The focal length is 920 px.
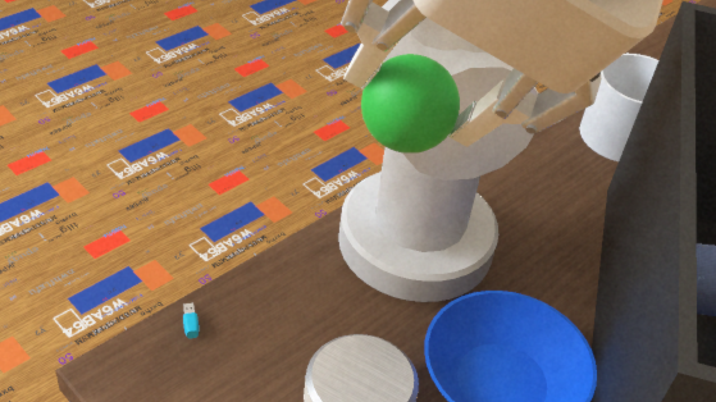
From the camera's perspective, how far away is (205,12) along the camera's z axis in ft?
8.68

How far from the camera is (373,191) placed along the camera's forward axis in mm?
836

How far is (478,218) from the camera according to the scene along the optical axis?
2.706ft

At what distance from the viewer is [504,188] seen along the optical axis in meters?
0.91

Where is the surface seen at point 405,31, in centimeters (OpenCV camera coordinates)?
(1.8, -6.6, 35.9)

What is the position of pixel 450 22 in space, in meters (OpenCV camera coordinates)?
(0.031, -0.061, 0.314)

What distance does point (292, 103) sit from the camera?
7.825 ft

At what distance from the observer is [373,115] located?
1.327 ft

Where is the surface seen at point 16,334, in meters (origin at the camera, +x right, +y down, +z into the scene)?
(-0.657, 0.257, 1.782)

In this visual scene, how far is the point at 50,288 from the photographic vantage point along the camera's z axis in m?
1.87

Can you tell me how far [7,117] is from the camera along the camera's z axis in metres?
2.23

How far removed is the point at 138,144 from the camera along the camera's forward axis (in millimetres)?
2211
